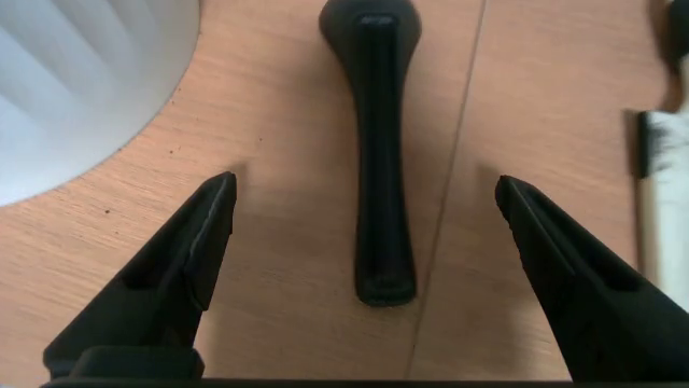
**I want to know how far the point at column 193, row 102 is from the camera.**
~0.155 m.

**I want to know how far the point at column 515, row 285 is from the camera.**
~0.137 m.

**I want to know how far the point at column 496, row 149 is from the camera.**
~0.154 m.

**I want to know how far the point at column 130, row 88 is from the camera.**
~0.138 m.

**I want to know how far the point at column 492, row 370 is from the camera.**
~0.128 m.

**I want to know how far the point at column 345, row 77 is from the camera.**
~0.161 m.

